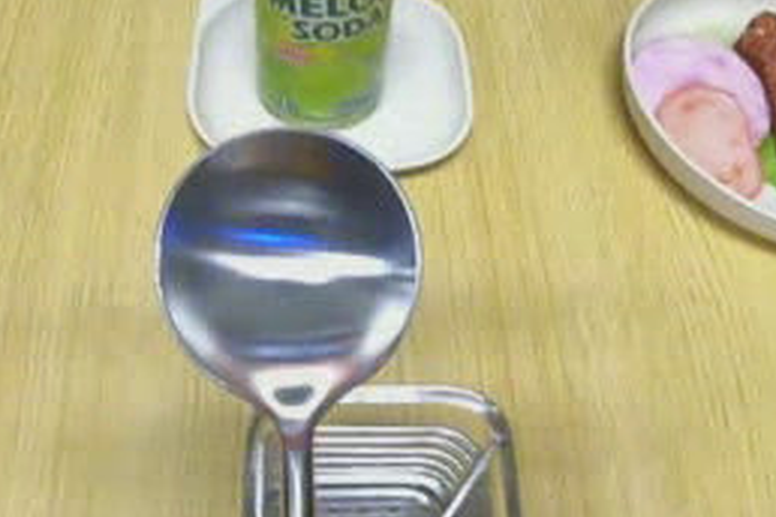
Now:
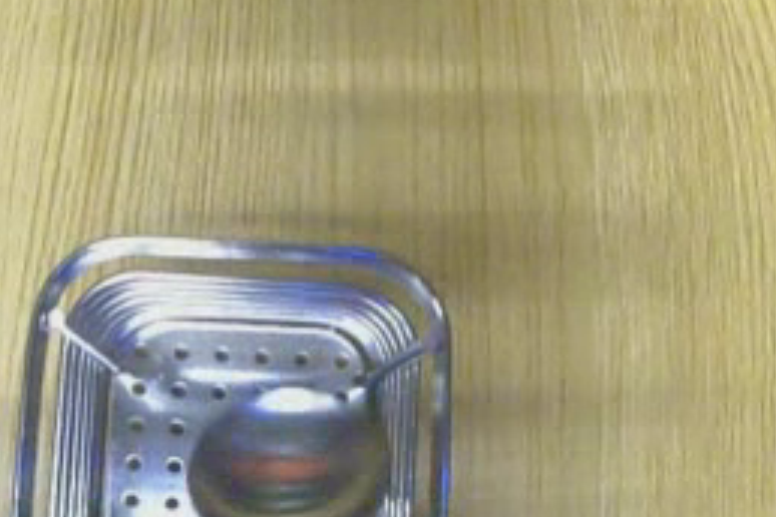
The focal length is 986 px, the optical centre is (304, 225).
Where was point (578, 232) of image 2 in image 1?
[584, 417]
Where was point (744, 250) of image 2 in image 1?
[712, 416]
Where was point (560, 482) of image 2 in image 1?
out of view
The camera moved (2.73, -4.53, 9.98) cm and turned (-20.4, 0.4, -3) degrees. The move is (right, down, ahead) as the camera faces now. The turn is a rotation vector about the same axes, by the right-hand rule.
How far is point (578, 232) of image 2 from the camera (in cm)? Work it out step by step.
Match in image 1: (584, 417)
Lens distortion: too large to triangulate
Depth ≈ 27.7 cm
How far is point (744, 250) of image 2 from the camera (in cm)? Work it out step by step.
Match in image 1: (712, 416)
Lens distortion: too large to triangulate
Depth ≈ 27.6 cm
